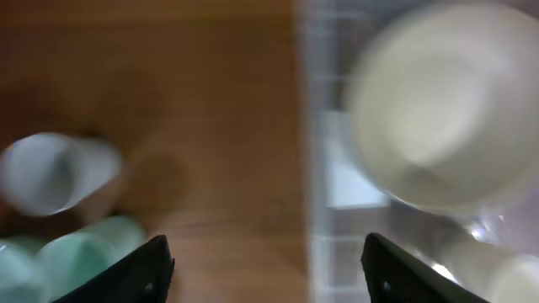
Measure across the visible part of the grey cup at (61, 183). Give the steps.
Physical size ~ 7.8 cm
Edges: (61, 134), (61, 211)
Size in pixels = 211 - 134 = 77 px
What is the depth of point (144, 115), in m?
0.341
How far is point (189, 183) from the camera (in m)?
0.351
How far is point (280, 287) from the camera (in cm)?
36.9
